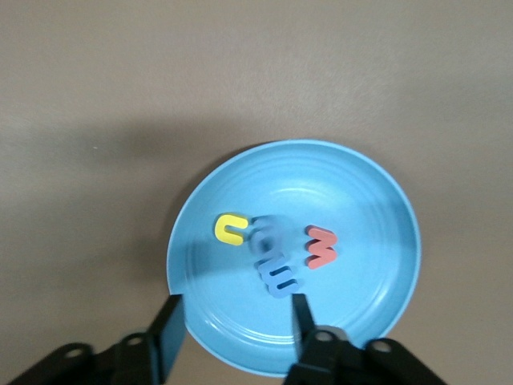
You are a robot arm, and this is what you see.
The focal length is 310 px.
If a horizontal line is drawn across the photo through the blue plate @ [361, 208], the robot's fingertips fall below it.
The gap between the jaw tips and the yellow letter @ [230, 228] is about 9.1 cm.
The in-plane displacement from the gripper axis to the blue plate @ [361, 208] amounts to 9.5 cm to the right and 3.7 cm up.
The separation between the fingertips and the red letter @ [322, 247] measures 11.0 cm.
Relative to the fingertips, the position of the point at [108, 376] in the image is lower.
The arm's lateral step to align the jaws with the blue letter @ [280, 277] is 3.0 cm to the right.
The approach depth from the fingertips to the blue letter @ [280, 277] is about 9.1 cm.
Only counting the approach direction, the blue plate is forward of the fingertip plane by 9.1 cm.
